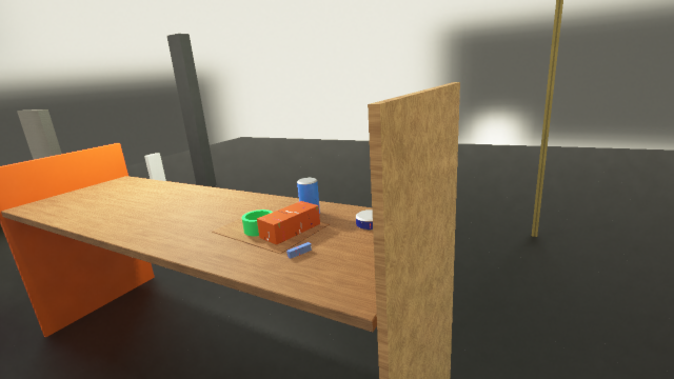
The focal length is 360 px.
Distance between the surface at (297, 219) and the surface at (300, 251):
13.2 cm
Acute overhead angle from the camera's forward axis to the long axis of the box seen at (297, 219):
44 degrees
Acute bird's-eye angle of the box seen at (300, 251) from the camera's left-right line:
38 degrees
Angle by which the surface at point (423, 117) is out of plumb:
0 degrees
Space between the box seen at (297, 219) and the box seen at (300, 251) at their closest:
8.1 cm
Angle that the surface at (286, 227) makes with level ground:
90 degrees
